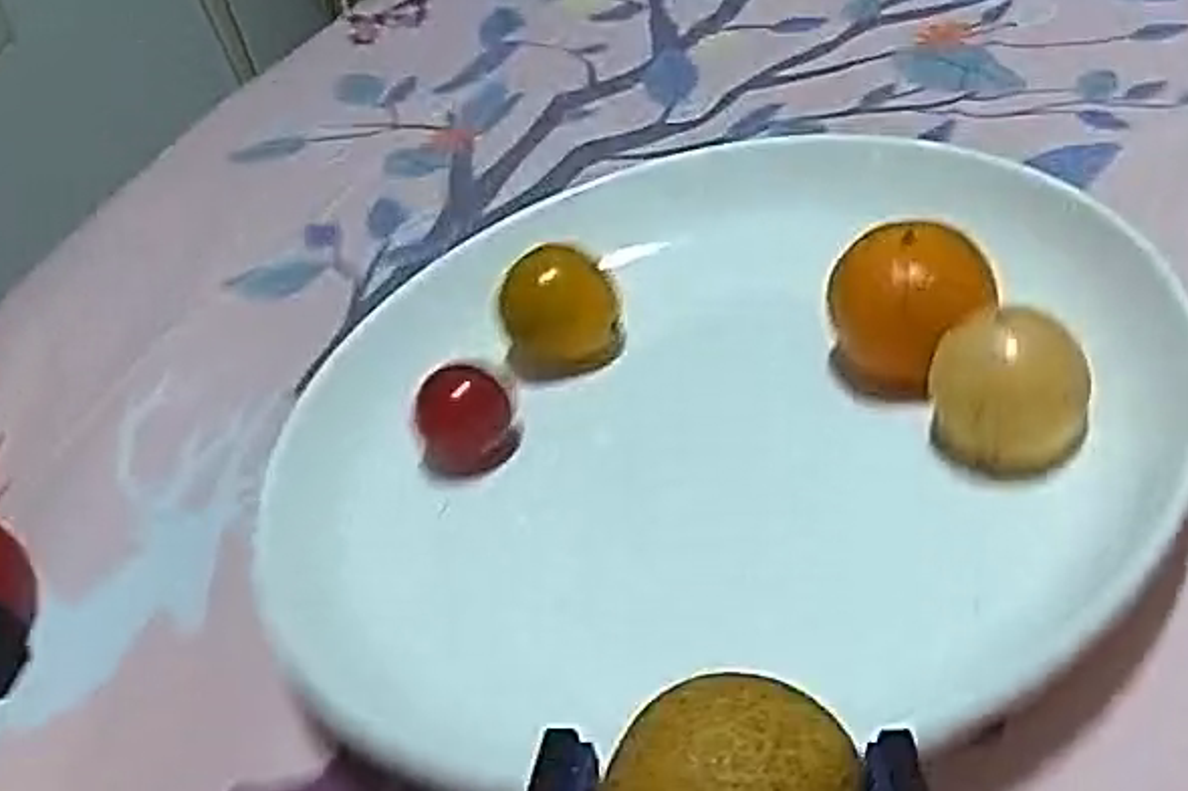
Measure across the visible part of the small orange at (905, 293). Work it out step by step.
Real size ≈ 4.9 cm
Opposite edges: (846, 367), (957, 231)
Apparent size = √((957 − 846)² + (367 − 231)²) = 176 px
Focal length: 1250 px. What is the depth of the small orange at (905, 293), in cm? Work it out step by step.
Distance = focal length × real size ÷ apparent size = 1250 × 4.9 ÷ 176 = 34.8 cm
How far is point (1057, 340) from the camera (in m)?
0.30
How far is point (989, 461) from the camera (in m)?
0.32
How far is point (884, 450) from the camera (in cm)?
33.8
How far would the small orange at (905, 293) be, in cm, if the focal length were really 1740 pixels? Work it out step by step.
Distance = focal length × real size ÷ apparent size = 1740 × 4.9 ÷ 176 = 48.4 cm
